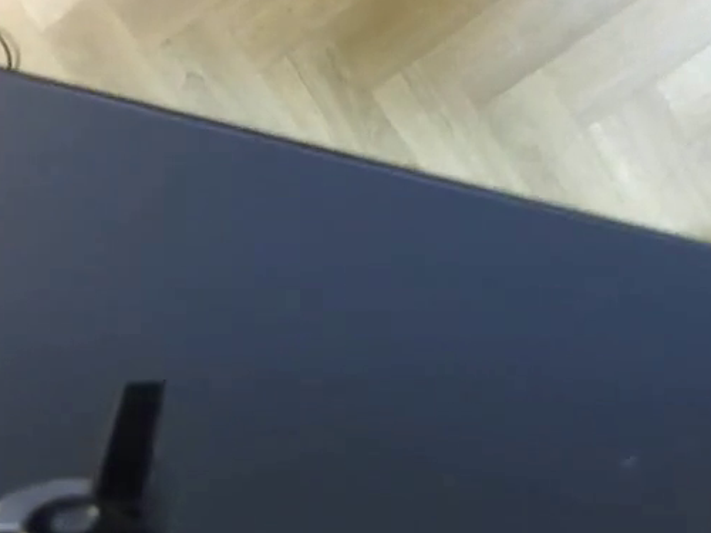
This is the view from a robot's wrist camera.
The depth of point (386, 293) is 0.521 m.
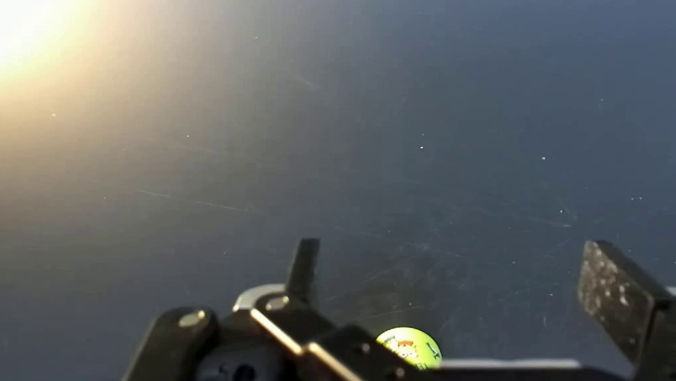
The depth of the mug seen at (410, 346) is 0.503 m.
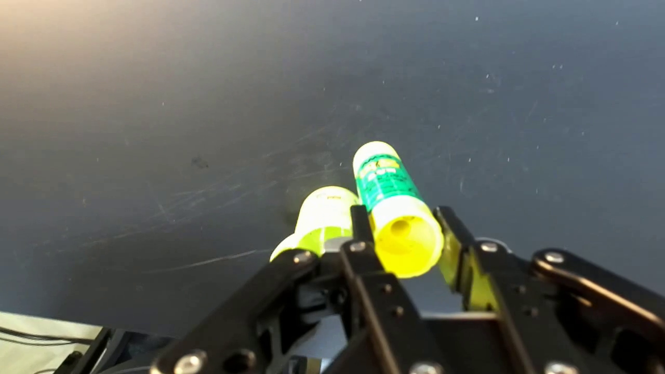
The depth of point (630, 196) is 0.463 m.
